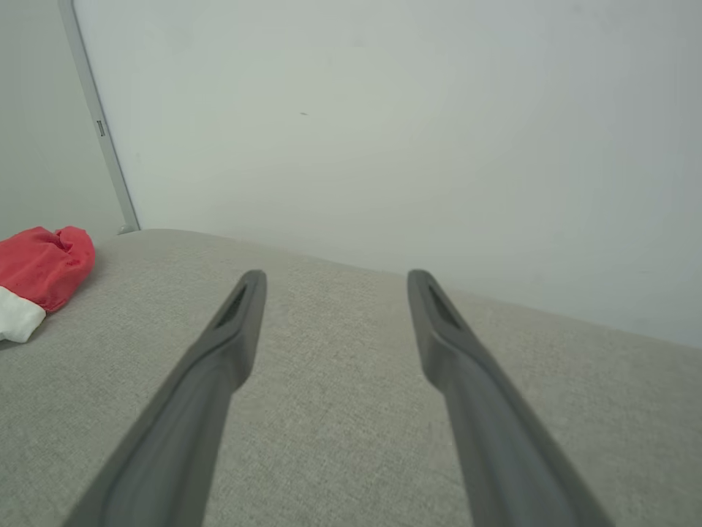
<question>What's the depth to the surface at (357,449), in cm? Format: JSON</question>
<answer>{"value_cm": 21}</answer>
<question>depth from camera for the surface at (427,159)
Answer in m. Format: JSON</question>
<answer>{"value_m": 0.52}</answer>
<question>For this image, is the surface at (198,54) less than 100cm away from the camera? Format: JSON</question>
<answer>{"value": true}</answer>
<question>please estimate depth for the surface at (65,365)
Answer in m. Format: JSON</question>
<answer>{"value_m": 0.27}</answer>
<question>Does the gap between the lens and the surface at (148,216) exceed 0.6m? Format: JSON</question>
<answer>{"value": true}</answer>
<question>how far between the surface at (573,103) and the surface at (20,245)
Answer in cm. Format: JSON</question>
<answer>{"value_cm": 65}</answer>
